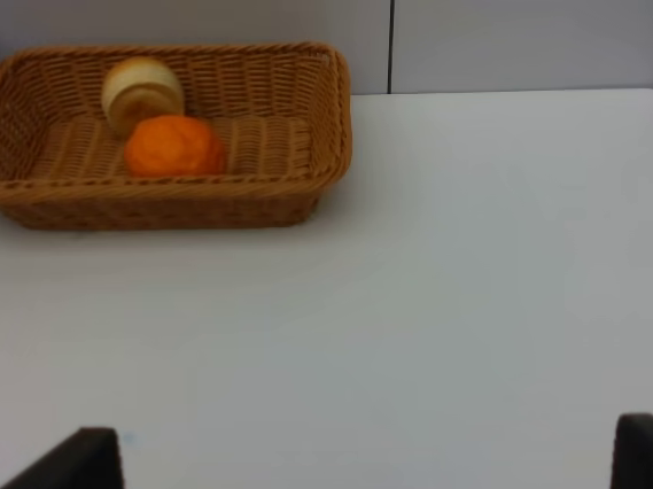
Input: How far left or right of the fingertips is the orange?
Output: Left: 0.121 meters
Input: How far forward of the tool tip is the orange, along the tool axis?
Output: 0.390 meters
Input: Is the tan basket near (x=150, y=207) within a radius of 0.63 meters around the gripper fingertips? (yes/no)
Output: Yes
